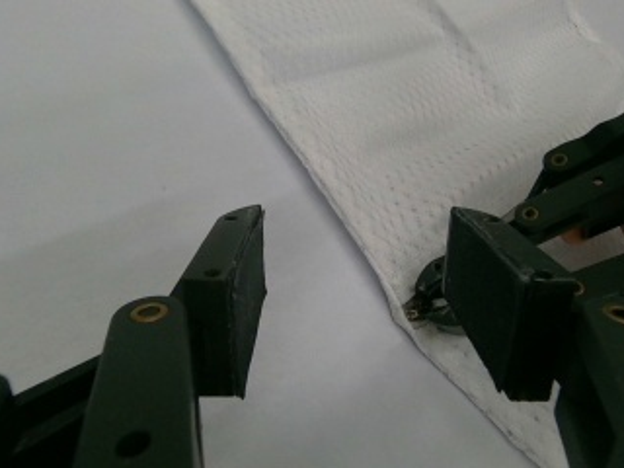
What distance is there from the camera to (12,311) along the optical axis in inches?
4.99

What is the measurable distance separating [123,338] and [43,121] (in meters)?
0.126

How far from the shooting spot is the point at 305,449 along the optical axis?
13.6cm

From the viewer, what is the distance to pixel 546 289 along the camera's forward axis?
0.072m

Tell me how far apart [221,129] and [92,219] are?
0.062 m

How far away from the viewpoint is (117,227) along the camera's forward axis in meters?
0.147

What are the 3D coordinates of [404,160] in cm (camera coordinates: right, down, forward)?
(4.4, -3.4, 19.9)

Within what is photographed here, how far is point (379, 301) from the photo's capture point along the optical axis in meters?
0.167

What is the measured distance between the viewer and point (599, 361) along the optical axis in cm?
6.2

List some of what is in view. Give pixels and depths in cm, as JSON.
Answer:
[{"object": "bag", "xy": [447, 108], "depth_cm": 22.6}]

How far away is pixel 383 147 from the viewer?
0.199m

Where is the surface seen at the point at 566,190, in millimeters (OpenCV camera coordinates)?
(90, -16, 148)

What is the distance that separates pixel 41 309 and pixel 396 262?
0.417 feet

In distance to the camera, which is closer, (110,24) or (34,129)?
(34,129)

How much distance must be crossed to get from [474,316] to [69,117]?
155 mm

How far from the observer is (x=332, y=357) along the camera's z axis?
0.152m

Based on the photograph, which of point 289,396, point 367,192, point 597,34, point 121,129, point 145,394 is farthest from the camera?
point 597,34

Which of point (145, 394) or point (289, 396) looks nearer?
point (145, 394)
